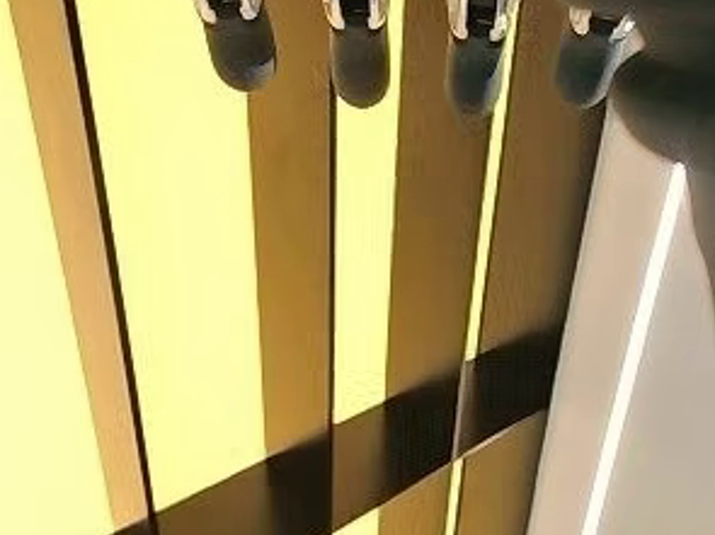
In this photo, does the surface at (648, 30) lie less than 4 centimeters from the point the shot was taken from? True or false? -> false
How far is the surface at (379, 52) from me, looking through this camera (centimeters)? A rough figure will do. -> 19 centimeters
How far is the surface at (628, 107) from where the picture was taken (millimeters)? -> 68 millimeters
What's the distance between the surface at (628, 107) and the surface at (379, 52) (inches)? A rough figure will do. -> 5 inches
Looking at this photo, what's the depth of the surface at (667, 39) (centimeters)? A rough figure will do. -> 6 centimeters
